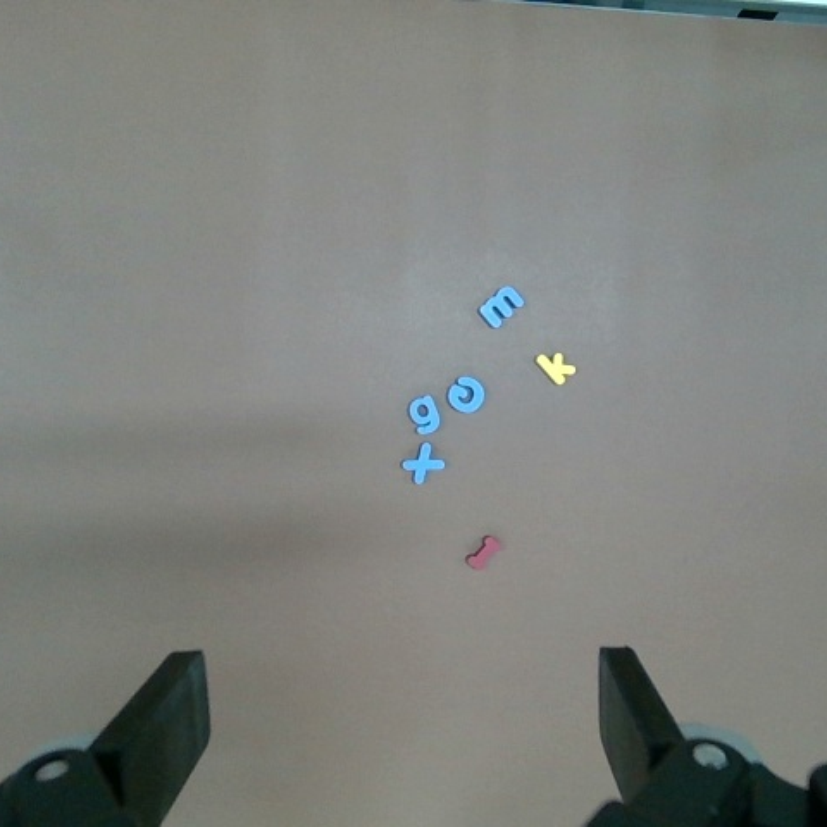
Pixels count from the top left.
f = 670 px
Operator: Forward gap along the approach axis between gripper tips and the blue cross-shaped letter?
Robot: around 440 millimetres
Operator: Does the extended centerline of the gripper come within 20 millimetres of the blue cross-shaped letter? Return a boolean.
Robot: false
